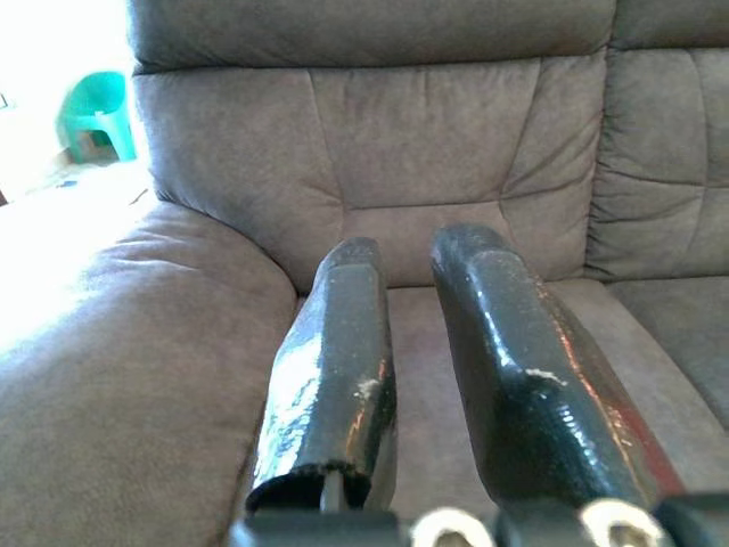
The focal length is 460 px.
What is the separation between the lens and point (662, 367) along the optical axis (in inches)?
20.42

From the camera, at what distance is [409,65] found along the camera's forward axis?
627mm

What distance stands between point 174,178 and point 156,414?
0.389m

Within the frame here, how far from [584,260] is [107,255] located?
0.664m

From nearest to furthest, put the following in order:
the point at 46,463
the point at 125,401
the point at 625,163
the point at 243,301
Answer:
the point at 46,463
the point at 125,401
the point at 243,301
the point at 625,163

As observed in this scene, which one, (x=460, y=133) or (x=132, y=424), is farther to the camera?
(x=460, y=133)

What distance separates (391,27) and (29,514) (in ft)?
1.997

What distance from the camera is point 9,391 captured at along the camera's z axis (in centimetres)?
34.5

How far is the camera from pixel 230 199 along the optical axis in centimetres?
64.3

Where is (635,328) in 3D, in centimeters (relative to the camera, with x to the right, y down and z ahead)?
(34.5, 7.7, 58.5)

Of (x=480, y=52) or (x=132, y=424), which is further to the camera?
(x=480, y=52)

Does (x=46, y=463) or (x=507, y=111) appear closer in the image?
(x=46, y=463)

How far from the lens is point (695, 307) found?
61.5 centimetres

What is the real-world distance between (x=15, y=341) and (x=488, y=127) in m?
0.594

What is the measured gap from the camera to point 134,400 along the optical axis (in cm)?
37.1

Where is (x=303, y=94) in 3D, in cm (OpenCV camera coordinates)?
(-8.5, -23.8, 62.6)

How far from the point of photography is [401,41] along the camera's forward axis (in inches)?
23.83

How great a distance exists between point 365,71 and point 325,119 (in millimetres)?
85

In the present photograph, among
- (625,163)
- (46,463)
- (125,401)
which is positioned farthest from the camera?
(625,163)

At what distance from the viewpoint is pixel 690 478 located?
39.8 cm

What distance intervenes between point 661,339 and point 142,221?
0.704 metres

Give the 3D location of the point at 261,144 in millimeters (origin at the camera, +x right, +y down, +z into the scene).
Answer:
(-143, -170, 628)

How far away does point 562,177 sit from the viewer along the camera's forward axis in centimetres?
66.2
